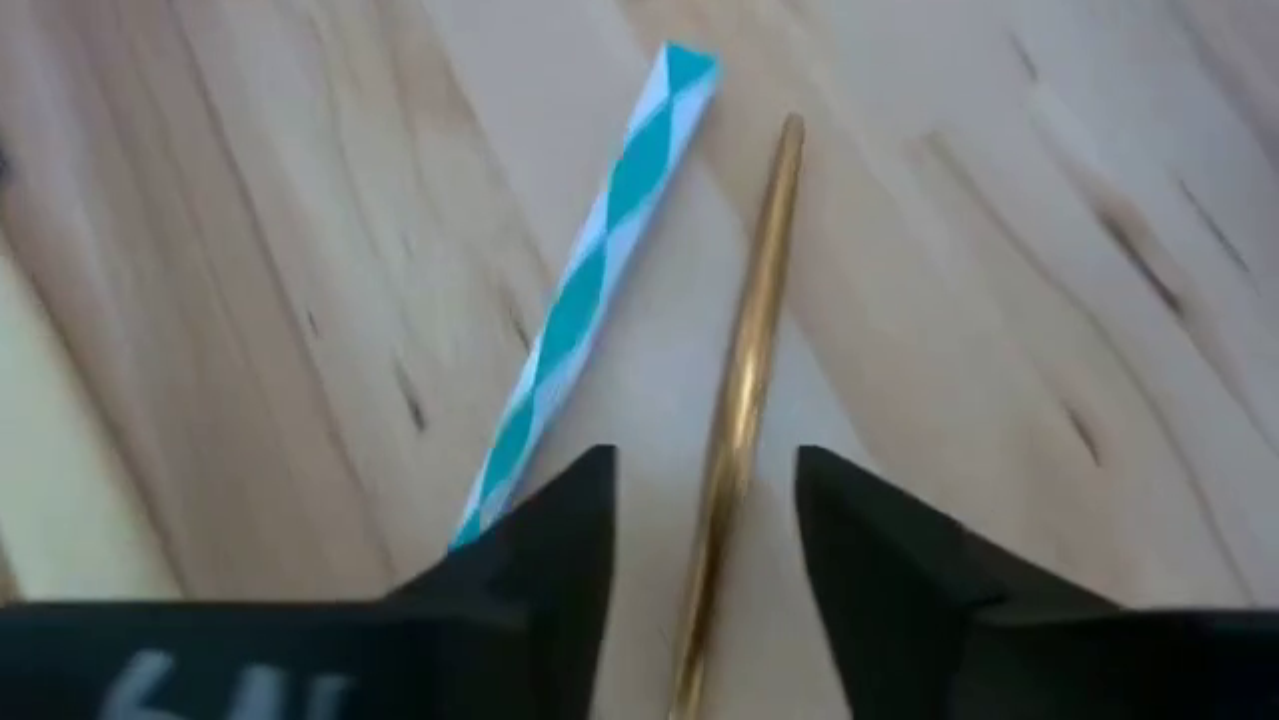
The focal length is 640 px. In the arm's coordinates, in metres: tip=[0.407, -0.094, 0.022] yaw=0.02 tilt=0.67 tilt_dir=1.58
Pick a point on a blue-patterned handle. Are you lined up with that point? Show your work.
Blue-patterned handle: pixel (682, 83)
Going straight down, the gripper lands at: (696, 493)
Gap right in the picture ≈ -0.002 m
Gap up in the picture ≈ 0.094 m
Picture right, in the arm's axes = (cos(yaw), sin(yaw)) = (cos(0.02), sin(0.02)) = (1.000, 0.020)
Picture up, in the arm's axes = (-sin(yaw), cos(yaw)) = (-0.020, 1.000)
Move = gap right × picture right + gap up × picture up = -0.002 × (1.000, 0.020) + 0.094 × (-0.020, 1.000) = (-0.004, 0.094) m
Goal = tip + move = (0.407, -0.094) + (-0.004, 0.094) = (0.403, 0.000) m
Distance to move = √((-0.004)² + 0.094²) = 0.094 m
Lined up (within 0.02 m)? 0.094 ≥ 0.02, so no
